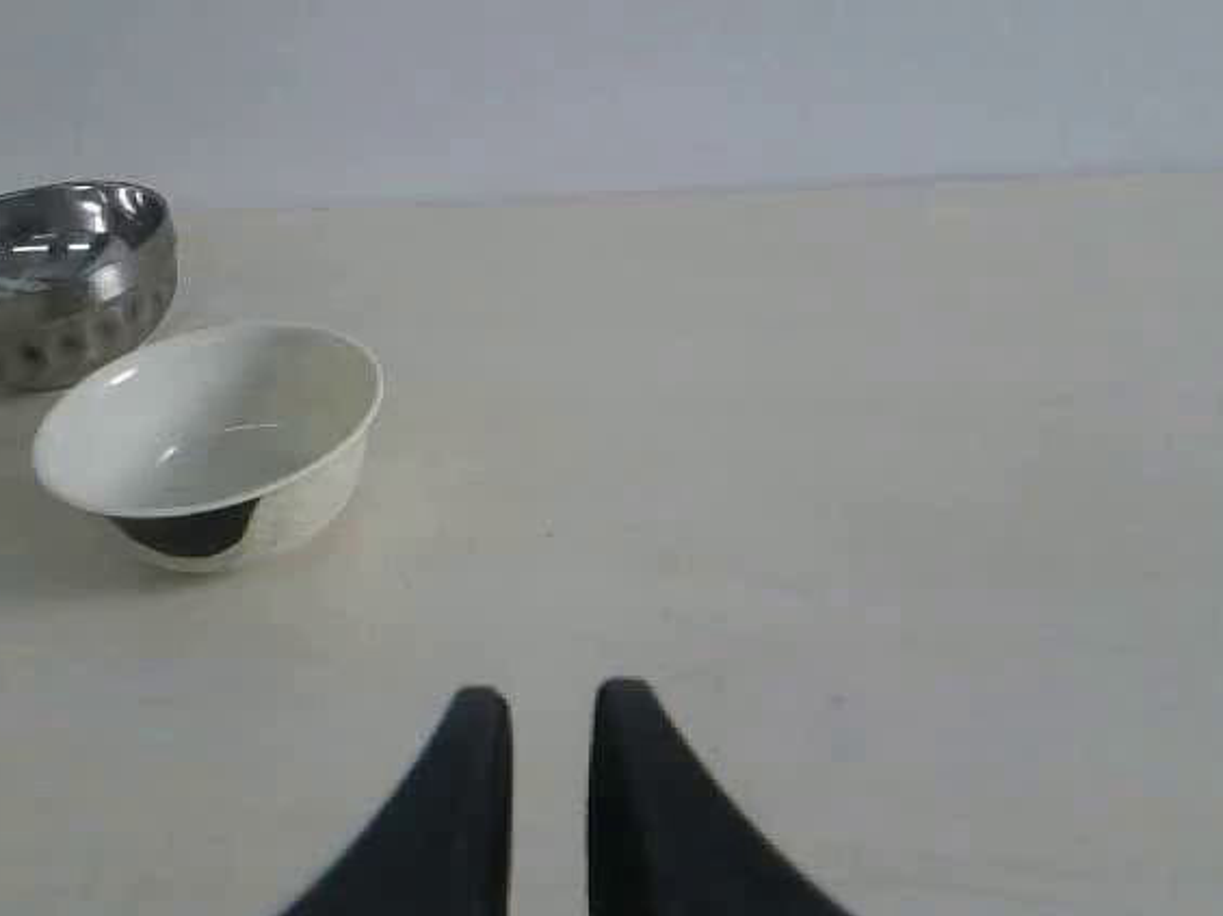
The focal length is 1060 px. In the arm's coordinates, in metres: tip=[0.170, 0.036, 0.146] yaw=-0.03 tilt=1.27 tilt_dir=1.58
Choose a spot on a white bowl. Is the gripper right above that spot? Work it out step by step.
White bowl: pixel (211, 434)
Where the gripper would land: below the image
Offset right in the image ≈ -0.164 m
Offset up in the image ≈ 0.306 m
Image right, in the arm's axes = (cos(yaw), sin(yaw)) = (cos(-0.03), sin(-0.03)) = (1.000, -0.030)
Image up, in the arm's axes = (-sin(yaw), cos(yaw)) = (0.030, 1.000)
Move = offset right × image right + offset up × image up = -0.164 × (1.000, -0.030) + 0.306 × (0.030, 1.000) = (-0.155, 0.311) m
Target = tip + move = (0.170, 0.036) + (-0.155, 0.311) = (0.015, 0.347) m
Length of the move = √((-0.155)² + 0.311²) = 0.347 m
Lined up (within 0.02 m)? 0.347 ≥ 0.02, so no
